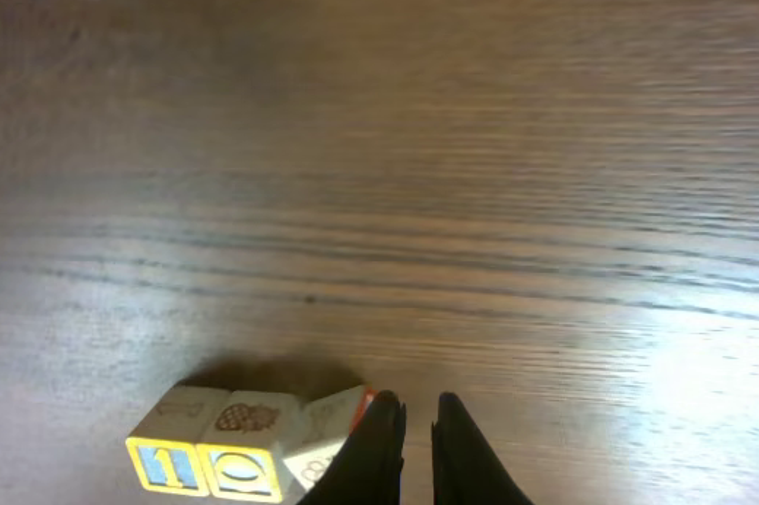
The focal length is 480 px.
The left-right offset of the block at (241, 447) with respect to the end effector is 6.6 centimetres to the left.
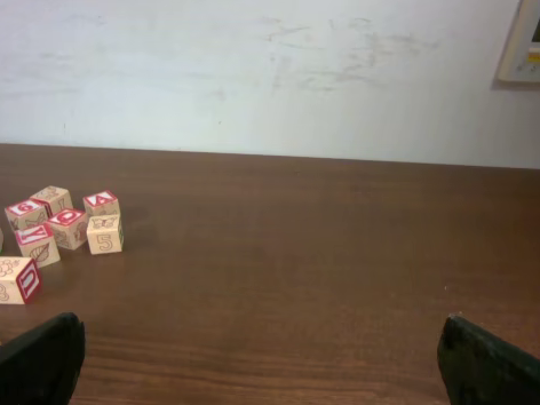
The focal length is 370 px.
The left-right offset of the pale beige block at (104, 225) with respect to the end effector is 16.5 centimetres to the left.
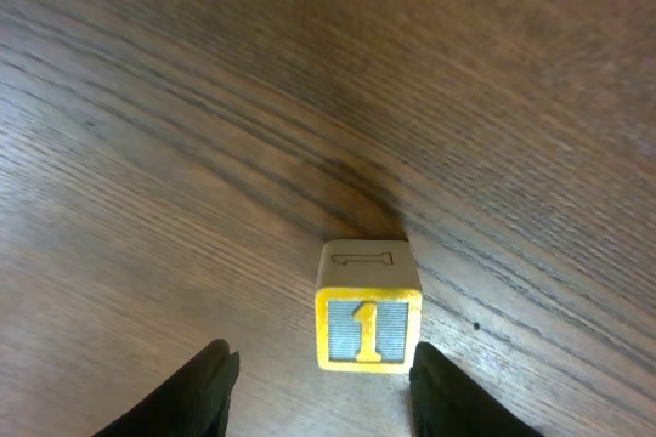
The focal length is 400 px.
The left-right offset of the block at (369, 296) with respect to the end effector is 1.4 centimetres to the right.
